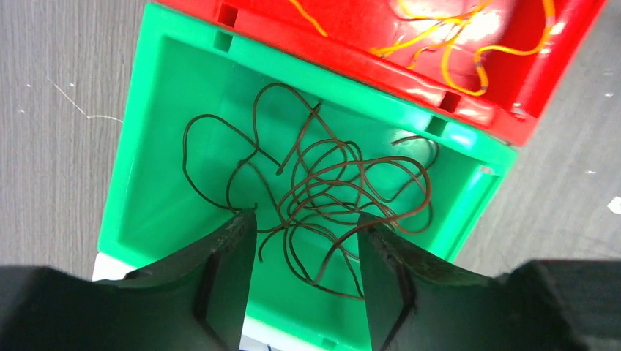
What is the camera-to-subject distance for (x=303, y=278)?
179mm

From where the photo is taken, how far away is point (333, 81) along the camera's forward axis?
120mm

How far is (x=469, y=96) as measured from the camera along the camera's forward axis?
0.114m

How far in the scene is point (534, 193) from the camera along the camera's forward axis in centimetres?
19.6

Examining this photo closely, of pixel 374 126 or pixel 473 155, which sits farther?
pixel 374 126

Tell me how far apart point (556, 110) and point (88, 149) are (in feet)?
1.029

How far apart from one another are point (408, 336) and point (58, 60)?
27.3cm

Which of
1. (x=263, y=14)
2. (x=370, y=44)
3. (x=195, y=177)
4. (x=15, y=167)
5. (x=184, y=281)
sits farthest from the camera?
(x=15, y=167)

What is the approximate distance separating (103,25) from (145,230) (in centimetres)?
14.4

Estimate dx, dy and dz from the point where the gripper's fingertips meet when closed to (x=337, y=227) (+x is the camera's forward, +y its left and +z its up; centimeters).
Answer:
(6.5, -2.1, -1.6)

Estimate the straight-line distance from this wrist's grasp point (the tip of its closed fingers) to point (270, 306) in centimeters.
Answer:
4.9

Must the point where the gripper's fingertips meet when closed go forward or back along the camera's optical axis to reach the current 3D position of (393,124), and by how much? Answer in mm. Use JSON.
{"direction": "back", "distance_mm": 28}

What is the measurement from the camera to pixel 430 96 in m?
0.116

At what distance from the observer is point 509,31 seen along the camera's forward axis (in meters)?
0.167

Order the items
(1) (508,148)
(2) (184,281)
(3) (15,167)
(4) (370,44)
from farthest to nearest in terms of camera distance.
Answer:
(3) (15,167), (4) (370,44), (1) (508,148), (2) (184,281)

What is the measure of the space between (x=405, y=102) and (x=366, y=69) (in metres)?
0.019

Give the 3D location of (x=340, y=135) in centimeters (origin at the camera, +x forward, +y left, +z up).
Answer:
(19.9, -1.9, 2.6)

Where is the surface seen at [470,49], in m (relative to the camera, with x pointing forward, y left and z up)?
(0.176, -0.090, 0.072)

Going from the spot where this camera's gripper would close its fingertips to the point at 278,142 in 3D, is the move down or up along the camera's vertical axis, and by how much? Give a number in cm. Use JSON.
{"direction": "up", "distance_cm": 4.0}

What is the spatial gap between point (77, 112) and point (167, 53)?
0.144 m

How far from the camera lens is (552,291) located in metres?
0.033

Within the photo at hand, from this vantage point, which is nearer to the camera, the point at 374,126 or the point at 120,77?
the point at 374,126

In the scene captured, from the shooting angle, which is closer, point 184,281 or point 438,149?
point 184,281

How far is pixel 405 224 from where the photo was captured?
198 millimetres

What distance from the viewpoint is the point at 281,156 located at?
0.686ft

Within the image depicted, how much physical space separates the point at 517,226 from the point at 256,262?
0.549 ft

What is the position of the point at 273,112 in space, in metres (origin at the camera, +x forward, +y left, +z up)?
(0.202, 0.023, 0.042)
